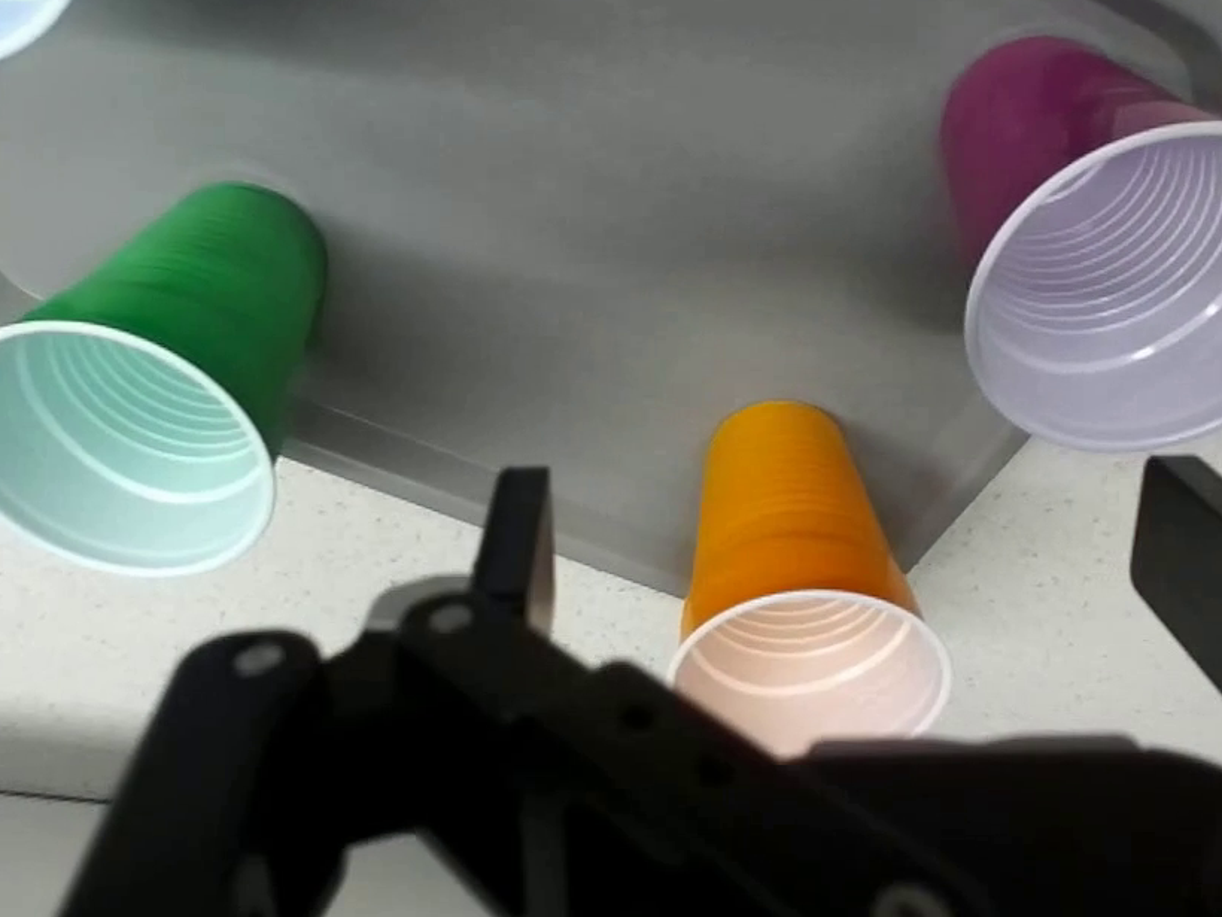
* **camera range to the orange cup at pixel (812, 658) (millimeters):** 407
* **the green cup at pixel (111, 404) width across (millimeters):** 115
